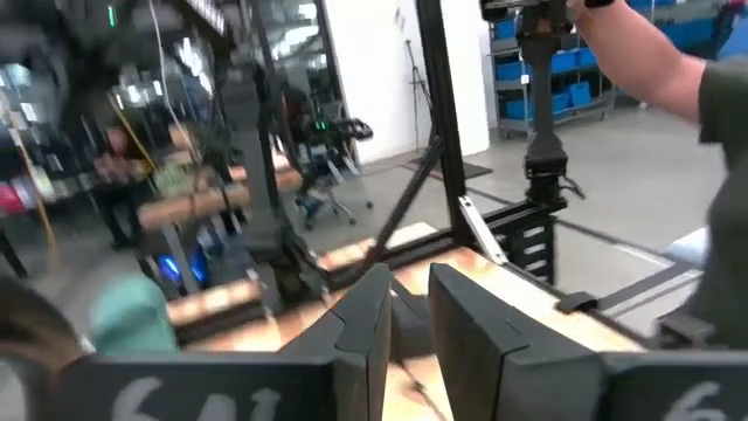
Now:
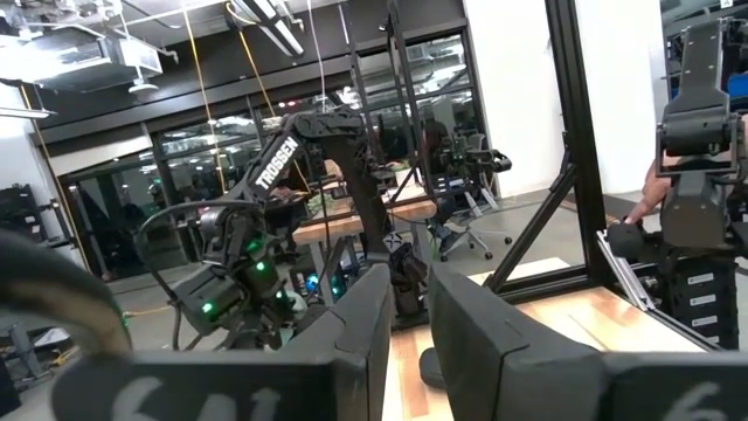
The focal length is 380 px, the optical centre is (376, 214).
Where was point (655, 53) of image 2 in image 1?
[482, 33]
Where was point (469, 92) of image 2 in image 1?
[323, 58]
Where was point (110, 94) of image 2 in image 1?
out of view
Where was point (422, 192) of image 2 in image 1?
[285, 162]
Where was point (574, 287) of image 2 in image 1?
[443, 249]
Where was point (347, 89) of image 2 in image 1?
[187, 43]
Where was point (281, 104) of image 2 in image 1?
hidden
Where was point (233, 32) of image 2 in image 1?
out of view
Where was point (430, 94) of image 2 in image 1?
[283, 57]
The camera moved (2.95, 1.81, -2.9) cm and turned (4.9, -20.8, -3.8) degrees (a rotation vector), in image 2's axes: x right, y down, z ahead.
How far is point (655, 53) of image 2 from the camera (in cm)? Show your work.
Match in image 1: (482, 33)
Lens distortion: small
Without the rotation = (482, 33) rotated by (-4.9, 20.8, 3.8) degrees = (661, 54)
Disparity in x = 661 − 655 = 6 px, too small to triangulate
Estimated depth ≈ 439.6 cm
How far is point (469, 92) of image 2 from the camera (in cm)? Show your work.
Match in image 1: (323, 58)
Lens distortion: small
Without the rotation = (323, 58) rotated by (-4.9, 20.8, 3.8) degrees = (472, 94)
Disparity in x = 472 − 469 = 3 px, too small to triangulate
Estimated depth ≈ 480.2 cm
